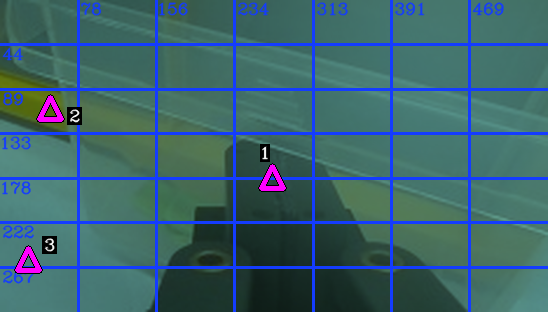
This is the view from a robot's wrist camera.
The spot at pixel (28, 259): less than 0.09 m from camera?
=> No
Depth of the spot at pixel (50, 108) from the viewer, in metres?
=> 0.209
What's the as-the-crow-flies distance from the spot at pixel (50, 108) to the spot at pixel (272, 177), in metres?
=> 0.153
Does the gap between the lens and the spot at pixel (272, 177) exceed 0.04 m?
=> Yes
